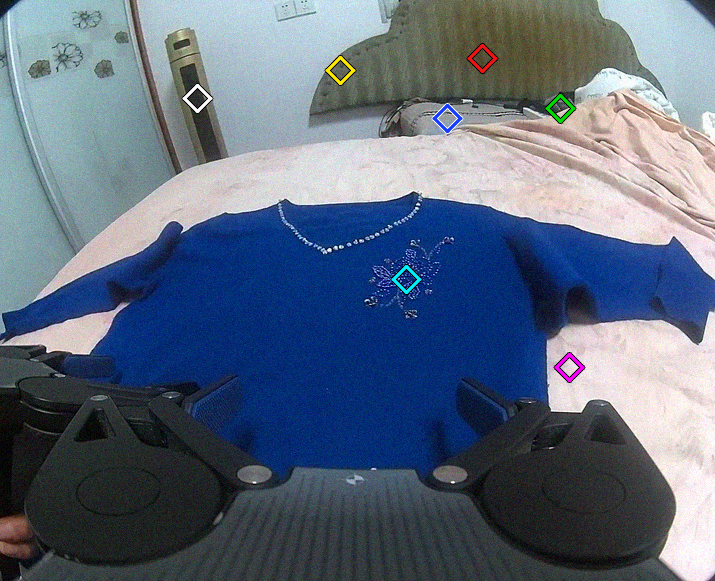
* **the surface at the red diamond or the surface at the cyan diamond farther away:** surface at the red diamond
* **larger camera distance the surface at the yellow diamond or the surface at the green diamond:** surface at the yellow diamond
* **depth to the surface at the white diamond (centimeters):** 103.1
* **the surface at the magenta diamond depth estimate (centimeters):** 18.8
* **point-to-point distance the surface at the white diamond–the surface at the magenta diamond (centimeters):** 141.0
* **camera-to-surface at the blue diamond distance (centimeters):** 92.1
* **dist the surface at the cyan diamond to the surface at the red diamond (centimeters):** 140.6
